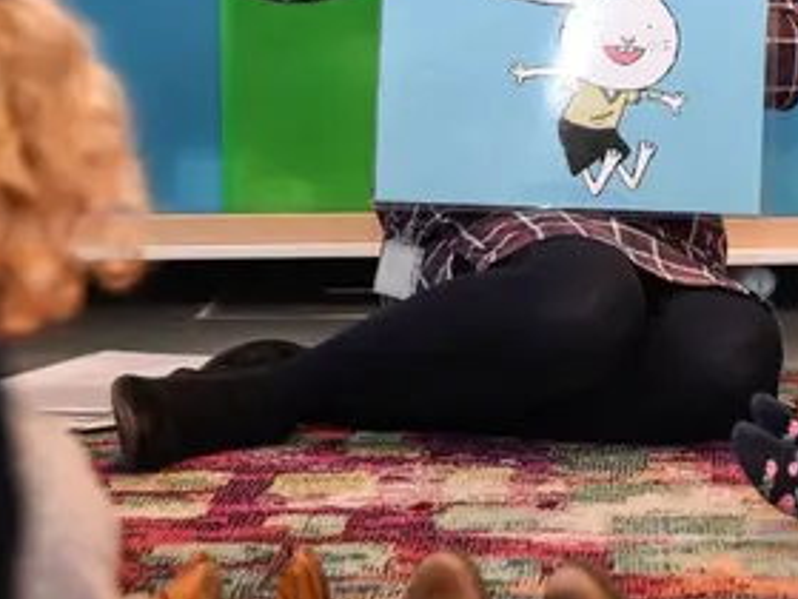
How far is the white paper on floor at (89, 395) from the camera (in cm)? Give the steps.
Edge pixels: (31, 407), (206, 358)
Physical size ~ 21.0 cm
Size in pixels = sqrt((206 - 31)**2 + (407 - 358)**2) = 182 px
Focal length ~ 2020 px
Depth = focal length * physical size / size in pixels = 2020 * 21.0 / 182 = 233.1 cm
